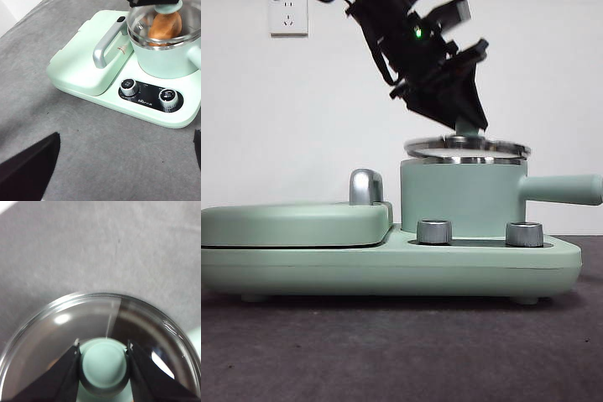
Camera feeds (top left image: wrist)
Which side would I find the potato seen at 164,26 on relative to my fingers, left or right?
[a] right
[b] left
[a]
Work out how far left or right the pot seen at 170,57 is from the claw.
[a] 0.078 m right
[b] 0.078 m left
[a]
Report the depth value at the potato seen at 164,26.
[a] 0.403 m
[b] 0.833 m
[a]
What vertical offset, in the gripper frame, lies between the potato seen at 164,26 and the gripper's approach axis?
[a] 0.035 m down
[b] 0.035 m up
[b]
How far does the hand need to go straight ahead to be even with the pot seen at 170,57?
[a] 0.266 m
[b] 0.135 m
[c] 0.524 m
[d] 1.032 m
[a]
